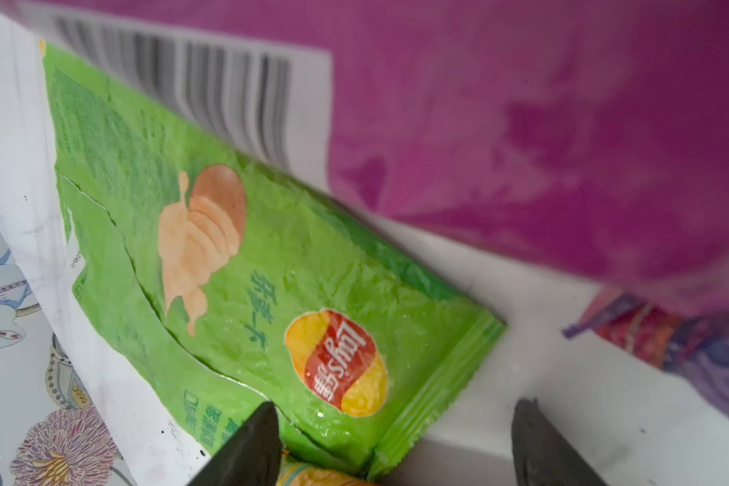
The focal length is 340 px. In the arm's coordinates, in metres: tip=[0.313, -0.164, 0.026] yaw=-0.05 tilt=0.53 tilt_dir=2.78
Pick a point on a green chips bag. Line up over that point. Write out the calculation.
Green chips bag: at (254, 300)
Where the gripper would land: (410, 402)
Offset right in the image ≈ -0.054 m
Offset up in the image ≈ 0.022 m
Image right, in the arm's axes = (cos(yaw), sin(yaw)) = (cos(-0.05), sin(-0.05)) = (0.999, -0.050)
Image up, in the arm's axes = (-sin(yaw), cos(yaw)) = (0.050, 0.999)
Move = offset right × image right + offset up × image up = -0.054 × (0.999, -0.050) + 0.022 × (0.050, 0.999) = (-0.053, 0.025) m
New position = tip + move = (0.313, -0.164) + (-0.053, 0.025) = (0.260, -0.139) m
Distance to move = √((-0.053)² + 0.025²) = 0.059 m
Lined up before the move (within 0.02 m)? 0.059 ≥ 0.02, so no
